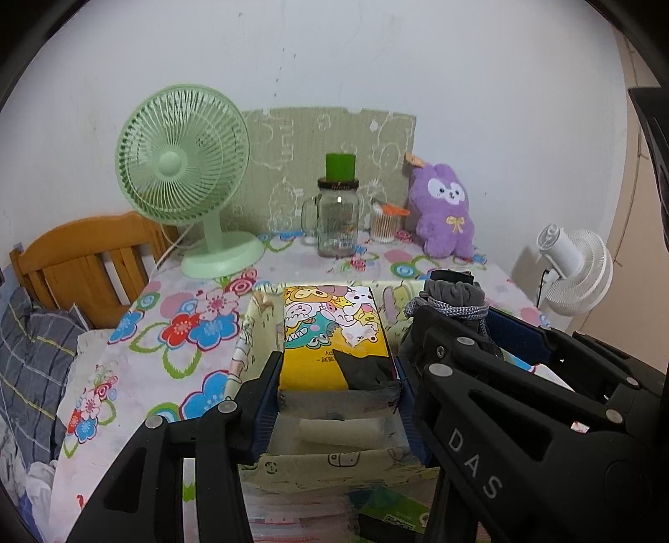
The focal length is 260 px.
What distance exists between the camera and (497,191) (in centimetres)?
56.6

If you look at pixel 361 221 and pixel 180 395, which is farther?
pixel 361 221

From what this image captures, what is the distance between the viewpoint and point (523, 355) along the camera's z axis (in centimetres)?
10.6

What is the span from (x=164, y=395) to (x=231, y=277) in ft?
0.787

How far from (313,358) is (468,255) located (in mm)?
494

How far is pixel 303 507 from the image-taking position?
132 millimetres

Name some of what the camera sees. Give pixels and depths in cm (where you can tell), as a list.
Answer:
- pouch (454, 295): 12.5 cm
- wooden headboard (84, 259)
- green desk fan (183, 167): 26.5 cm
- cotton swab holder (383, 225): 51.0 cm
- glass jar (338, 221)
- yellow cartoon-printed tissue pack (334, 329): 11.1 cm

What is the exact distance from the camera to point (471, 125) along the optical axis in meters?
0.463

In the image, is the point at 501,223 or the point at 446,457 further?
the point at 501,223

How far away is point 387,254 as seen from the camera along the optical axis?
0.492 m

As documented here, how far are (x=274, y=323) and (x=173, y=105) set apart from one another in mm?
315

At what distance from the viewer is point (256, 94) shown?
39.0cm

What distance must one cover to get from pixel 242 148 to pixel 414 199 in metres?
0.353

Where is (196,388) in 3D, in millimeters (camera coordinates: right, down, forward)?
(-152, 104, 235)

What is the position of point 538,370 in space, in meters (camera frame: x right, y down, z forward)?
(0.263, 0.103, 0.249)

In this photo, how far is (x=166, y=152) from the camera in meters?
0.244

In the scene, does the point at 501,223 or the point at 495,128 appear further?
the point at 501,223

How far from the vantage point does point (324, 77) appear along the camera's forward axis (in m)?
0.387
